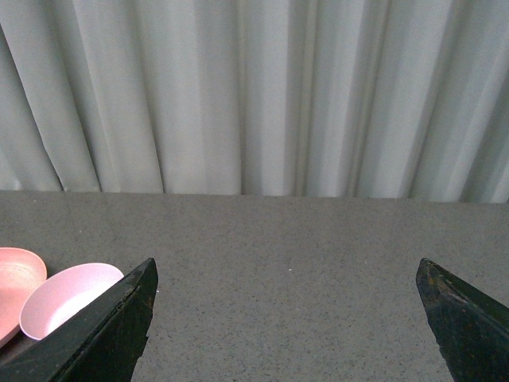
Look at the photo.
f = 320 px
Q1. The bowl seen at (73,288): still ahead of the fingertips after they advance 20 cm in the direction they face?
A1. Yes.

Q2. What's the left-right and up-down distance between where the gripper is pointing and the bowl seen at (73,288)?
A2. Left: 26 cm, down: 27 cm.

